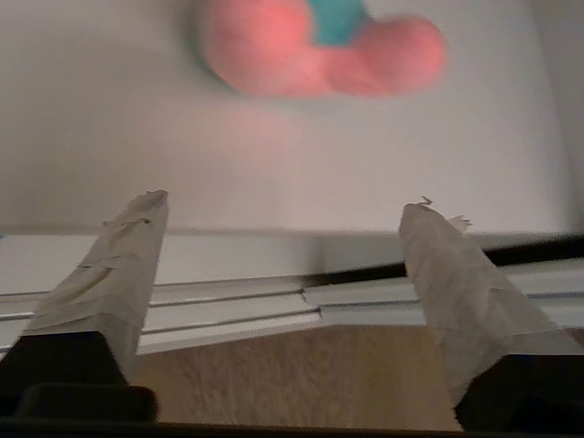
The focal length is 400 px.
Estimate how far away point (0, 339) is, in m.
0.515
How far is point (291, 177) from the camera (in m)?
0.254
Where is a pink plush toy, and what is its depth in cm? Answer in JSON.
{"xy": [287, 47], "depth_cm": 19.5}
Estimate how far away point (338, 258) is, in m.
0.791
